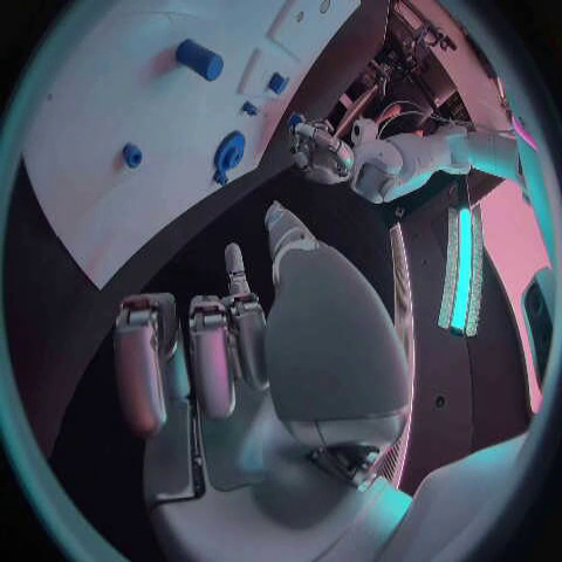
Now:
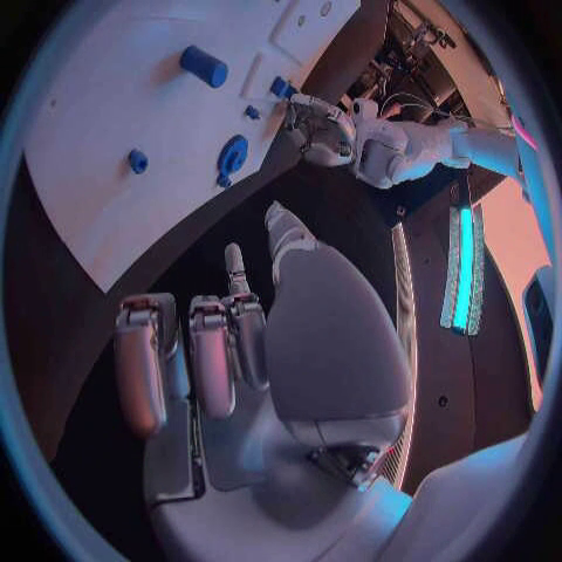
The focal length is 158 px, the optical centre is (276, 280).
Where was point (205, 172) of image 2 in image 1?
[201, 169]
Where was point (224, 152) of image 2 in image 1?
[221, 149]
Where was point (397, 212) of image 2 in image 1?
[396, 213]
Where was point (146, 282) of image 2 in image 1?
[142, 281]
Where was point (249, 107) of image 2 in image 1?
[247, 103]
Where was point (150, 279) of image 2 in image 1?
[146, 277]
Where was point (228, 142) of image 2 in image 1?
[225, 138]
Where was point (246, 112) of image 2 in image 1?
[243, 109]
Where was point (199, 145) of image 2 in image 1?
[195, 141]
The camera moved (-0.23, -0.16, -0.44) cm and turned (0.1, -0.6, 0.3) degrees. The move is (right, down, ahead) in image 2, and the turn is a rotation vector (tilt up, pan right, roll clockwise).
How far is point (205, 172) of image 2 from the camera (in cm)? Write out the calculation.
Match in image 1: (201, 169)
Lens distortion: too large to triangulate
Depth ~ 20.1 cm
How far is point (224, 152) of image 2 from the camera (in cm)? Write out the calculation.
Match in image 1: (221, 149)
Lens distortion: too large to triangulate
Depth ~ 19.9 cm
